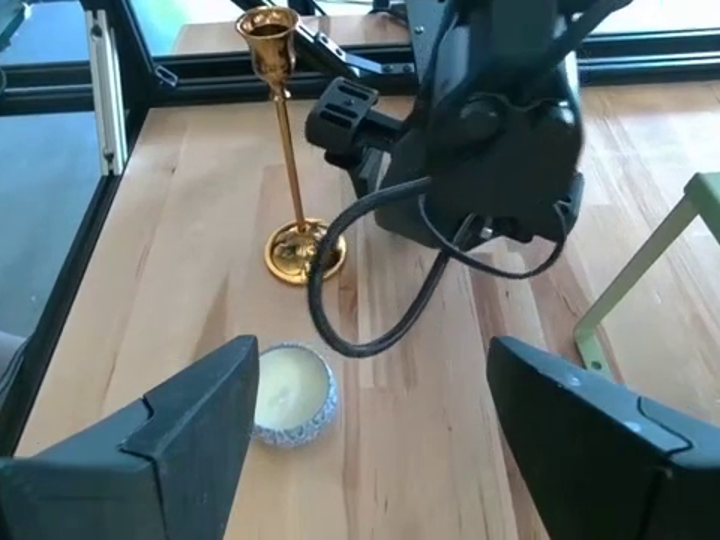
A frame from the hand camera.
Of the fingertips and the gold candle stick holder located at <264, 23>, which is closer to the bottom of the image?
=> The fingertips are closer to the bottom edge than the gold candle stick holder located at <264, 23>.
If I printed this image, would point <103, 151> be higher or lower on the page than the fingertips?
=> In the image, point <103, 151> appears higher than the fingertips.
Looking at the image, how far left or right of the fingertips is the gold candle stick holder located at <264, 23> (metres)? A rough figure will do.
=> Should be 0.05 m to the left.
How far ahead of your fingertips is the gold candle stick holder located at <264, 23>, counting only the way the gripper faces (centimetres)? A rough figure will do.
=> 18 cm forward.
